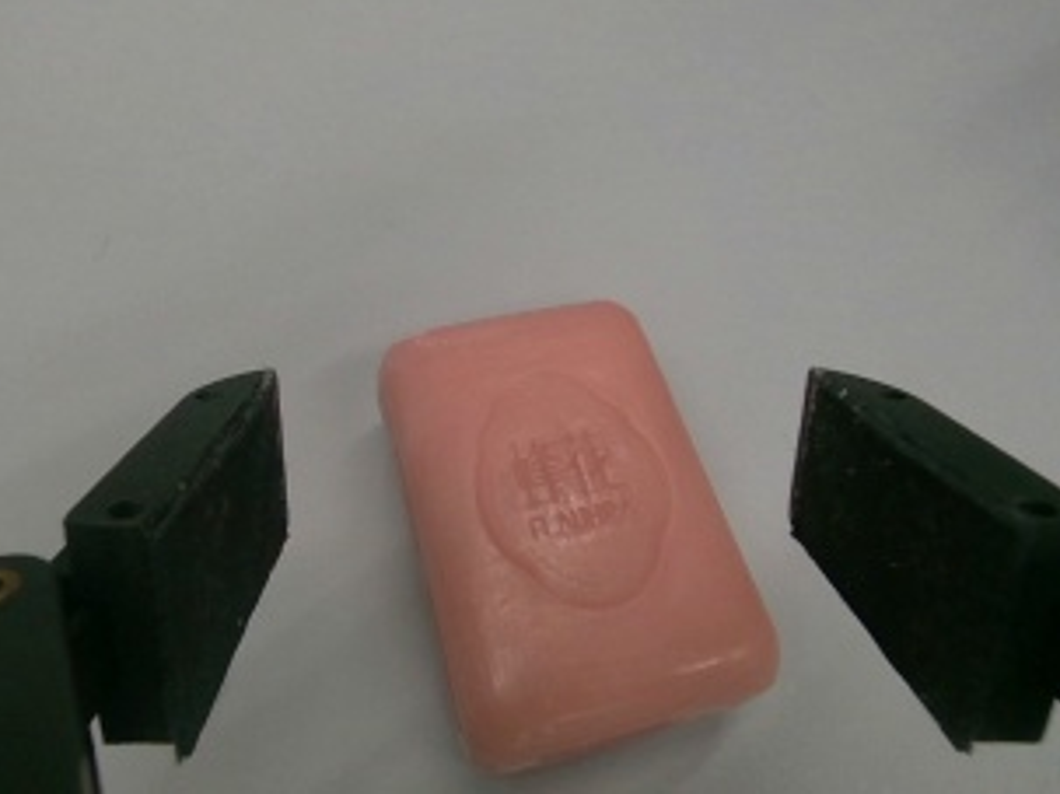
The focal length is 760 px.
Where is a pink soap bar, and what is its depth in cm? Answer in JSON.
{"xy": [606, 634], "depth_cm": 11.6}
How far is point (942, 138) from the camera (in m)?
0.22
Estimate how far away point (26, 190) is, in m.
0.19
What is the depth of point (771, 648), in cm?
11.8
